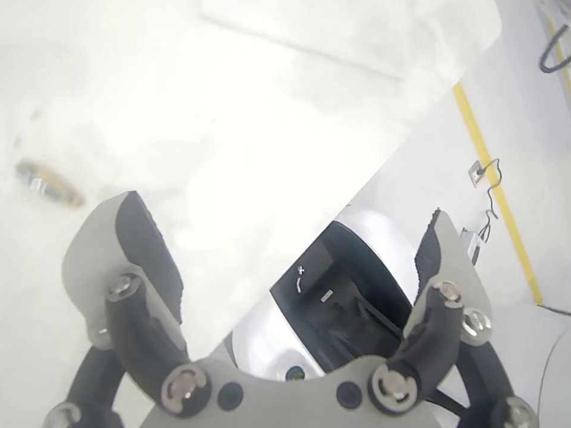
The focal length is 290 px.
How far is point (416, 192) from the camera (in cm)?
137.3
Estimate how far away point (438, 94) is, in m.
0.47
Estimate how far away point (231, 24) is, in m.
0.28
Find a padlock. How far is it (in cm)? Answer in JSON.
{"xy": [48, 182], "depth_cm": 21.4}
